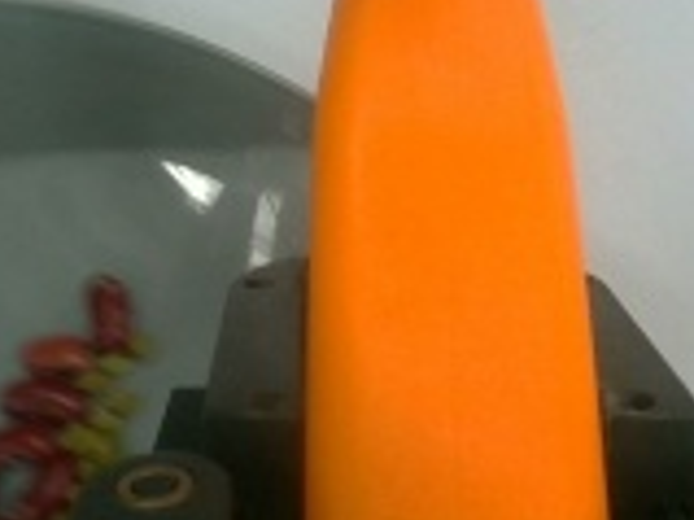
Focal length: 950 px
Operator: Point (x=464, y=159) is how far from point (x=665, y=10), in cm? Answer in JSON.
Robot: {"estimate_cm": 14.6}
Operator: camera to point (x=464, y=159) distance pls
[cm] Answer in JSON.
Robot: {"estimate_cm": 8.3}
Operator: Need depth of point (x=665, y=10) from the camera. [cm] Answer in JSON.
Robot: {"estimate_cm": 20.9}
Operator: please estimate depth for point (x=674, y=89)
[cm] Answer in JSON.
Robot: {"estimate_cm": 20.1}
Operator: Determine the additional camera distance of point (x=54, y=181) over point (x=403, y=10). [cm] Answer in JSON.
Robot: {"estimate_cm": 10.7}
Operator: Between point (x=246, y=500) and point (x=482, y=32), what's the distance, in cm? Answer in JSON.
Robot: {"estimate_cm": 4.7}
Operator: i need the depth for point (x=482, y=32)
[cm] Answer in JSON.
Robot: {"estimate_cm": 8.8}
